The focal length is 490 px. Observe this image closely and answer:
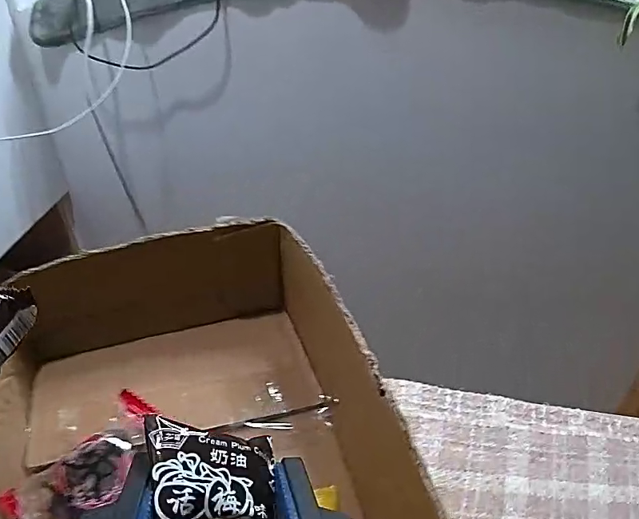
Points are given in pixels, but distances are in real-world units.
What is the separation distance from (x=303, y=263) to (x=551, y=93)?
416 mm

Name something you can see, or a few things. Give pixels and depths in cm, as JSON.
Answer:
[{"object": "small black plum-candy packet", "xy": [210, 485], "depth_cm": 9.8}]

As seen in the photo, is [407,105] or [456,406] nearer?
[456,406]

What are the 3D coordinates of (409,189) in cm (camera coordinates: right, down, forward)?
(11.2, -8.7, 59.8)

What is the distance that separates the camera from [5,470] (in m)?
0.173

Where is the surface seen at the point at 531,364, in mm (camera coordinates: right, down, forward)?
(335, 145, 703)

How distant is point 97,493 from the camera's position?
0.162 meters

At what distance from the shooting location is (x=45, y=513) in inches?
6.42

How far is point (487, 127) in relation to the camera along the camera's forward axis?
1.737 feet

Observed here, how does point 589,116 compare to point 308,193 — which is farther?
point 308,193

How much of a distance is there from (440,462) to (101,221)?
685 millimetres

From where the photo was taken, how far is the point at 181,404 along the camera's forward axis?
0.226 metres

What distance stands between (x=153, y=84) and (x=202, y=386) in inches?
18.80

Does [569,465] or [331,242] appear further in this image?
[331,242]

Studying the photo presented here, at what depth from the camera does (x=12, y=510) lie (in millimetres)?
162

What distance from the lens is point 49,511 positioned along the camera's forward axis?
0.162 m

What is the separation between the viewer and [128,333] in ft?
0.855

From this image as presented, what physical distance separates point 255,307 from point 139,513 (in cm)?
19.7
